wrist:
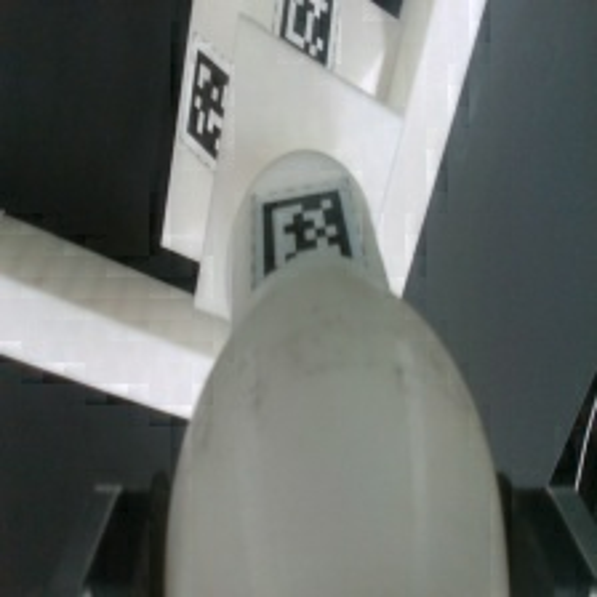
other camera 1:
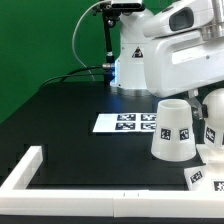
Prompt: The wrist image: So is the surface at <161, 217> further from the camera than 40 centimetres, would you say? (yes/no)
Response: no

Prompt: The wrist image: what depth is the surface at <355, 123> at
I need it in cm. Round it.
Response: 13 centimetres

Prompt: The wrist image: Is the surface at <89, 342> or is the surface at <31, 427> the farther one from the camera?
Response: the surface at <31, 427>

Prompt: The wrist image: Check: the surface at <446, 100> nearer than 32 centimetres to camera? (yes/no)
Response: yes

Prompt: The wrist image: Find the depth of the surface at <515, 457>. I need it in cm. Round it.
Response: 28 centimetres

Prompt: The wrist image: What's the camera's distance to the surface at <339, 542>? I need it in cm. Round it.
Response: 7 centimetres

